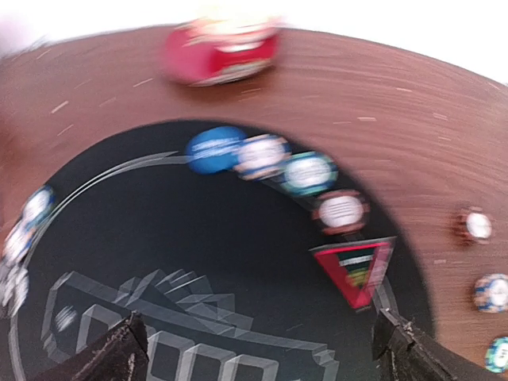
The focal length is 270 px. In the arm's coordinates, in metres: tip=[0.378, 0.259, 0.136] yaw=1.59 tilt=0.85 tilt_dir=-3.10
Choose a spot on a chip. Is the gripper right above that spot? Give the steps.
Chip: pixel (309, 174)
Where the gripper would land: (266, 318)
Offset right in the image ≈ 0.041 m
Offset up in the image ≈ 0.121 m
Image right, in the arm's axes = (cos(yaw), sin(yaw)) = (cos(1.59), sin(1.59)) = (-0.019, 1.000)
Image up, in the arm's axes = (-sin(yaw), cos(yaw)) = (-1.000, -0.019)
Move = offset right × image right + offset up × image up = 0.041 × (-0.019, 1.000) + 0.121 × (-1.000, -0.019) = (-0.122, 0.039) m
Goal = tip + move = (0.378, 0.259) + (-0.122, 0.039) = (0.256, 0.298) m
Distance to move = √((-0.122)² + 0.039²) = 0.128 m
Lined up (within 0.02 m)? 0.128 ≥ 0.02, so no
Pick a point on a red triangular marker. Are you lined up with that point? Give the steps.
Red triangular marker: pixel (355, 265)
Where the gripper would land: (266, 318)
Offset right in the image ≈ 0.078 m
Offset up in the image ≈ 0.041 m
Image right, in the arm's axes = (cos(yaw), sin(yaw)) = (cos(1.59), sin(1.59)) = (-0.019, 1.000)
Image up, in the arm's axes = (-sin(yaw), cos(yaw)) = (-1.000, -0.019)
Move = offset right × image right + offset up × image up = 0.078 × (-0.019, 1.000) + 0.041 × (-1.000, -0.019) = (-0.042, 0.077) m
Goal = tip + move = (0.378, 0.259) + (-0.042, 0.077) = (0.336, 0.336) m
Distance to move = √((-0.042)² + 0.077²) = 0.088 m
Lined up (within 0.02 m)? 0.088 ≥ 0.02, so no
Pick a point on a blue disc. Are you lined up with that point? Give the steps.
Blue disc: pixel (210, 151)
Where the gripper would land: (266, 318)
Offset right in the image ≈ -0.050 m
Offset up in the image ≈ 0.153 m
Image right, in the arm's axes = (cos(yaw), sin(yaw)) = (cos(1.59), sin(1.59)) = (-0.019, 1.000)
Image up, in the arm's axes = (-sin(yaw), cos(yaw)) = (-1.000, -0.019)
Move = offset right × image right + offset up × image up = -0.050 × (-0.019, 1.000) + 0.153 × (-1.000, -0.019) = (-0.152, -0.053) m
Goal = tip + move = (0.378, 0.259) + (-0.152, -0.053) = (0.226, 0.206) m
Distance to move = √((-0.152)² + (-0.053)²) = 0.161 m
Lined up (within 0.02 m)? 0.161 ≥ 0.02, so no
